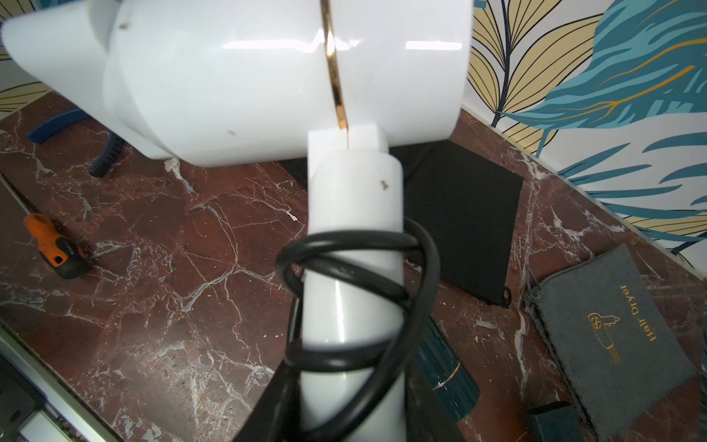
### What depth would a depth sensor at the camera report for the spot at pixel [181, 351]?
12.2 inches.

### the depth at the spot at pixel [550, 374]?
14.8 inches.

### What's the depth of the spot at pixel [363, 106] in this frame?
3.1 inches.

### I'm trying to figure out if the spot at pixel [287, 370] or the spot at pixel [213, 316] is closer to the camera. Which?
The spot at pixel [287, 370].

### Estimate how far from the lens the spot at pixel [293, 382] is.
3.0 inches.

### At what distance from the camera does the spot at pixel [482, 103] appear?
20.9 inches.

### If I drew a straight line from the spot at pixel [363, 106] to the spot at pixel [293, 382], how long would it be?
3.2 inches.

